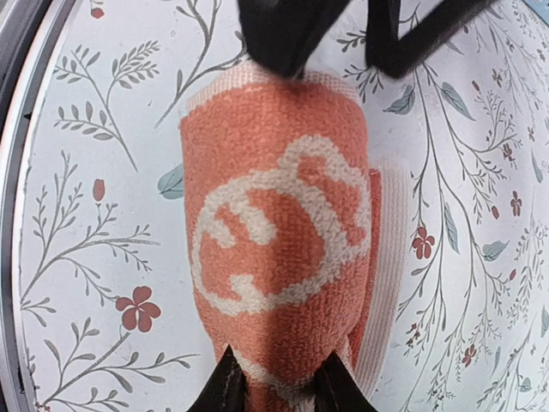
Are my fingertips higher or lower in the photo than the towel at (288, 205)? lower
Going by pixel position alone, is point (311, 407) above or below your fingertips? below
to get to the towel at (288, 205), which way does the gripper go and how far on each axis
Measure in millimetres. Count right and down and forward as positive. (+1, -59, -3)
